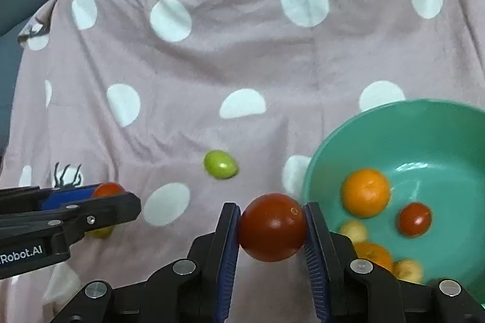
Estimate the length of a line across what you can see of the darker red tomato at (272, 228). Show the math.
Real size ≈ 2.7 cm
Edges: (272, 193), (272, 262)
Size in pixels = 262 - 193 = 69 px
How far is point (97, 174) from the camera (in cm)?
37.7
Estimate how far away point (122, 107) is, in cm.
42.4
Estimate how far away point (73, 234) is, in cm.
11.8
